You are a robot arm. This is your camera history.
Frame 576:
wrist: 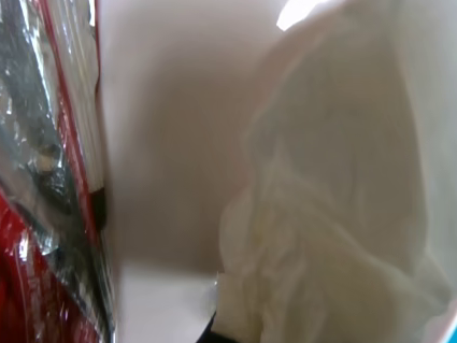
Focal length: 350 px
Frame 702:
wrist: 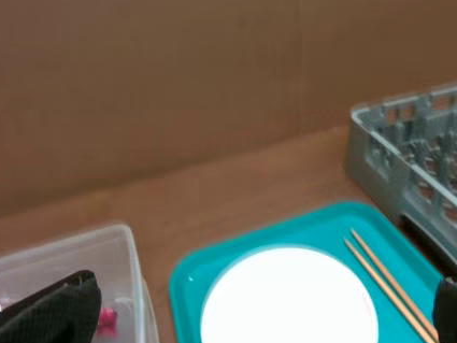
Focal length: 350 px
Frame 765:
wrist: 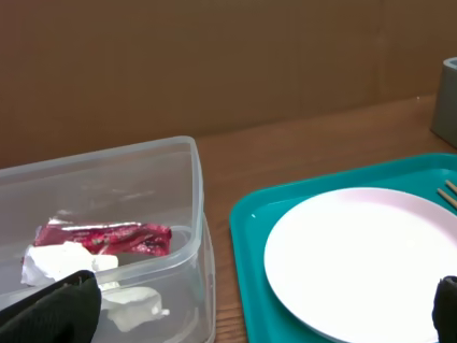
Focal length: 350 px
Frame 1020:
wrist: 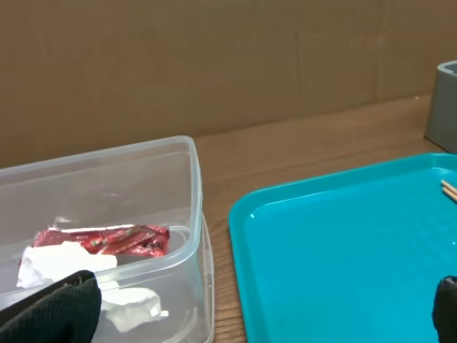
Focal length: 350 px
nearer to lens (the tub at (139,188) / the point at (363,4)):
the tub at (139,188)
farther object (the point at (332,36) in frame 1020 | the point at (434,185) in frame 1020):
the point at (332,36) in frame 1020
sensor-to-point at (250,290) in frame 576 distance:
80 millimeters
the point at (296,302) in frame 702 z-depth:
399 millimeters
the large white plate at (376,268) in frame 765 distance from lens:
296 millimeters
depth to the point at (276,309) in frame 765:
286 millimeters
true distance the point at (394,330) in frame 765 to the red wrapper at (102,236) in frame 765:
260 millimeters
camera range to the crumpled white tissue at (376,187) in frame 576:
96 millimeters
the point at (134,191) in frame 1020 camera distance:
377 millimeters
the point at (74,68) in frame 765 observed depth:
551 millimeters
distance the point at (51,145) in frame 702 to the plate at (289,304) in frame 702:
440 millimeters
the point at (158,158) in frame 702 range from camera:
645 millimeters
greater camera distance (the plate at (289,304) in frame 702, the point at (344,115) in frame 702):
the point at (344,115) in frame 702
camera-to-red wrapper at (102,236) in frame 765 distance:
339 millimeters
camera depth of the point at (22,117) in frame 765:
584 millimeters
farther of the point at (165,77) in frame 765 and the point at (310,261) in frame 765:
the point at (165,77) in frame 765
